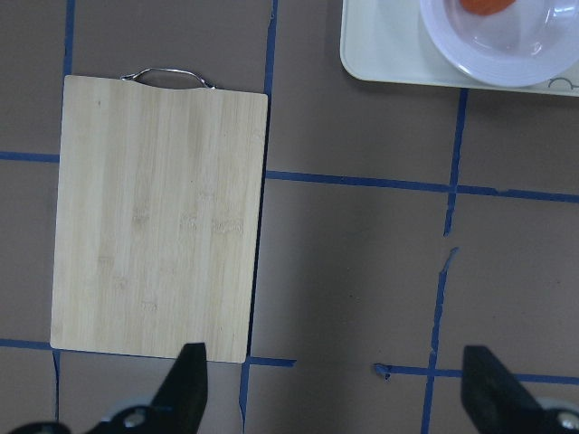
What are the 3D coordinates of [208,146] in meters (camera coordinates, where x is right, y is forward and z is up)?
(-0.102, 0.504, 0.085)

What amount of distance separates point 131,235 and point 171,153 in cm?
11.1

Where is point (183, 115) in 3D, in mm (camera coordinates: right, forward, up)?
(-132, 502, 121)

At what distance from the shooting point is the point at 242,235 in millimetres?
514

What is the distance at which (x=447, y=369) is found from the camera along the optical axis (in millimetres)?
543

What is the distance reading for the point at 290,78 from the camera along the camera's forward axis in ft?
1.676

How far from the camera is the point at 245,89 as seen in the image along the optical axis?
1.674ft

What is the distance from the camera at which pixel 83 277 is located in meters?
0.513

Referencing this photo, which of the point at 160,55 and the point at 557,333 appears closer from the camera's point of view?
the point at 160,55

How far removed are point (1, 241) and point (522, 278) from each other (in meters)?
0.658

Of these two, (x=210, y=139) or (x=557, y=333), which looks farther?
(x=557, y=333)

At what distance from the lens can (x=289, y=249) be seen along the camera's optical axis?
527mm

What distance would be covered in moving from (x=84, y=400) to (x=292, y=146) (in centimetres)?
42.1

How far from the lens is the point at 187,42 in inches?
19.87

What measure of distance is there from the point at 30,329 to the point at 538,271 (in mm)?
651

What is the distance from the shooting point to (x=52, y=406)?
1.760 ft

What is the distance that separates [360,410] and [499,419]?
0.471 meters

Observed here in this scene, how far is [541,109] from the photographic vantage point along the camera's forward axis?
0.521 metres

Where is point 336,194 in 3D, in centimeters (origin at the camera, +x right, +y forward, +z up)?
(5.3, 52.3, 2.7)

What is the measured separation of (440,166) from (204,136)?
0.957 feet
